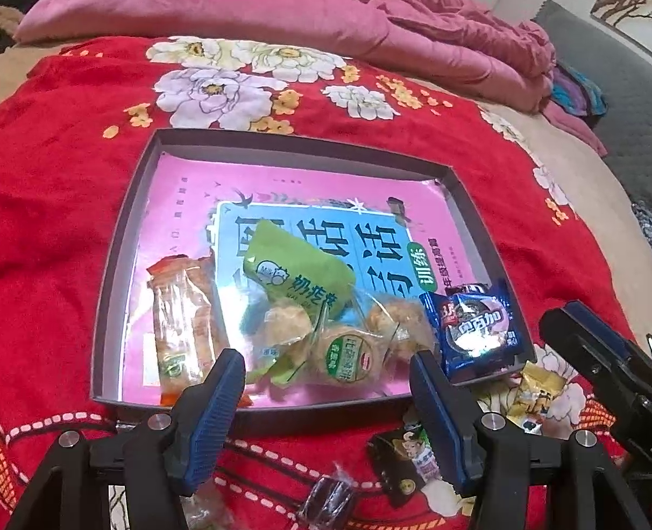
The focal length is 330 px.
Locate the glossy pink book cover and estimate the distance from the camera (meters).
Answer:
[186, 203], 0.246 meters

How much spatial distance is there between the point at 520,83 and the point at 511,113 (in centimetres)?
11.4

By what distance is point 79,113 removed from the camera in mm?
266

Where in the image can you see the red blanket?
(25, 203)

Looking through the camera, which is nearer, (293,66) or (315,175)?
(315,175)

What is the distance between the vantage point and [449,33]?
0.592m

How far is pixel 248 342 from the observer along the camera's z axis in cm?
20.0

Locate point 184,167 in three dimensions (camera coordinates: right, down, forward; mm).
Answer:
(-124, -85, 263)

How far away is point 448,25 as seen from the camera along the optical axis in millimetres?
589

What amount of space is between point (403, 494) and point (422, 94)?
0.551m

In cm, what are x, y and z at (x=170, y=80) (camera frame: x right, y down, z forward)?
(-19.0, -22.6, 32.8)

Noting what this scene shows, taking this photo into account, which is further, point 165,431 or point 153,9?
point 153,9

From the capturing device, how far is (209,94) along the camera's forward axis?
1.093 ft

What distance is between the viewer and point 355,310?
21.1 cm

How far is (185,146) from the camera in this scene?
26.6 centimetres

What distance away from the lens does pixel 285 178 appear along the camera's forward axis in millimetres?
293

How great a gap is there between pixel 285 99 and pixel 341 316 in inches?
10.52

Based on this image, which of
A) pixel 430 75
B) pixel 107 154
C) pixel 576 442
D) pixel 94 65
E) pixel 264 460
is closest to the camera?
pixel 576 442

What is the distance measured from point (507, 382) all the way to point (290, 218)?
0.227m
